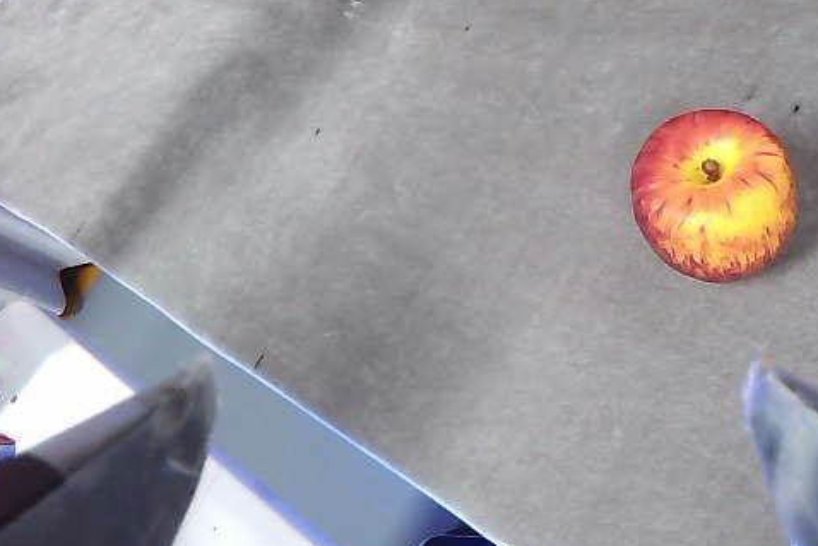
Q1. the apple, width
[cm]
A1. 6.7 cm.

